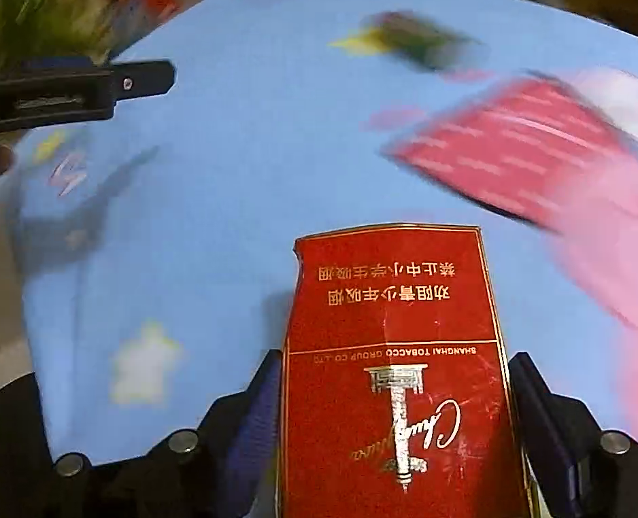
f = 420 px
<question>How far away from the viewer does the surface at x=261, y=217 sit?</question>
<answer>Approx. 19 cm</answer>
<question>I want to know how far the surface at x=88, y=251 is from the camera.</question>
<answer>Approx. 20 cm</answer>
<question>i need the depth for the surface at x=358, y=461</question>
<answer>Approx. 9 cm</answer>
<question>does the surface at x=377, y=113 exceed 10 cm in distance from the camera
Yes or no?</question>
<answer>Yes</answer>
